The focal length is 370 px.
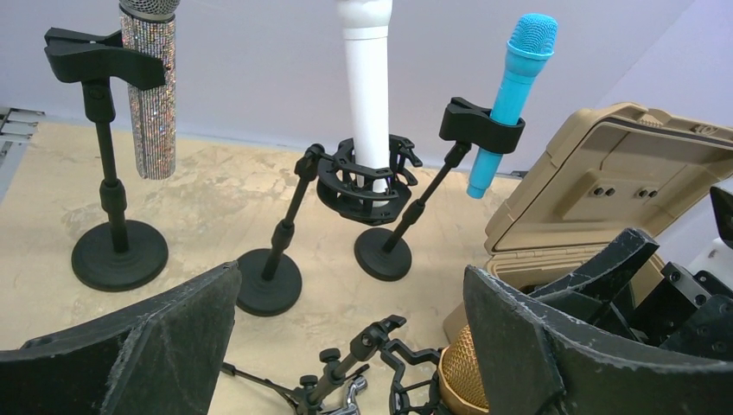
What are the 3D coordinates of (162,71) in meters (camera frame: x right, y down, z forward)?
(-0.180, -0.119, 0.315)

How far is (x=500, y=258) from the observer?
1.726 feet

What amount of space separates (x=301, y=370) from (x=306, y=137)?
478 mm

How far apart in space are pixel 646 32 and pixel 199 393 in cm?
103.1

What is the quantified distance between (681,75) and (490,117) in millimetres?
600

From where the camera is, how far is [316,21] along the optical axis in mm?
611

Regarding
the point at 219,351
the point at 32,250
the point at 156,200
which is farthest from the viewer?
the point at 156,200

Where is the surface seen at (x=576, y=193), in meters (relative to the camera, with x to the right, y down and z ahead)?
(0.294, -0.025, 0.532)

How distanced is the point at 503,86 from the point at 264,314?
433 millimetres

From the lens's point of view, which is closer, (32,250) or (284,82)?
(32,250)

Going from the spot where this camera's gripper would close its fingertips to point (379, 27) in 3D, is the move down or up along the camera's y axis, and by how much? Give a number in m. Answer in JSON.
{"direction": "up", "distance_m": 0.166}

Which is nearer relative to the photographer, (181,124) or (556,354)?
(556,354)

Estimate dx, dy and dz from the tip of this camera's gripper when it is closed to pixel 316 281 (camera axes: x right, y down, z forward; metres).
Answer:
(-0.082, 0.090, 0.452)

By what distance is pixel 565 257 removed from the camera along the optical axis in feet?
1.962

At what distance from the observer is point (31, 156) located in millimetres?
551

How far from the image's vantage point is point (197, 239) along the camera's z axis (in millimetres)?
568

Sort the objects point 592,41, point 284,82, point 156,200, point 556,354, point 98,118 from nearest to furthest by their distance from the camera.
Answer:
1. point 556,354
2. point 98,118
3. point 156,200
4. point 284,82
5. point 592,41

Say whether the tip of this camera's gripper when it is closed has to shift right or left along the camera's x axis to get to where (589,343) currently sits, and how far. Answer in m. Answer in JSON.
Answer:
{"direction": "right", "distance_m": 0.051}

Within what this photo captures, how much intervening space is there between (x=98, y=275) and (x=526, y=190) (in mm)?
550

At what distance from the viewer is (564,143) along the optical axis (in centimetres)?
41.0

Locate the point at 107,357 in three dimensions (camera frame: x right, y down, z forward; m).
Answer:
(-0.052, 0.029, 0.072)

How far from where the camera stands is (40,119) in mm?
607

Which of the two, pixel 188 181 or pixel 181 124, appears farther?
pixel 181 124

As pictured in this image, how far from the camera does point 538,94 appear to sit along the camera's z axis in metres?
0.861

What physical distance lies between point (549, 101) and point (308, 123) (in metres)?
0.576

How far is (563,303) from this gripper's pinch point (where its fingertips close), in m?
0.159

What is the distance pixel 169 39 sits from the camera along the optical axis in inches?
11.99
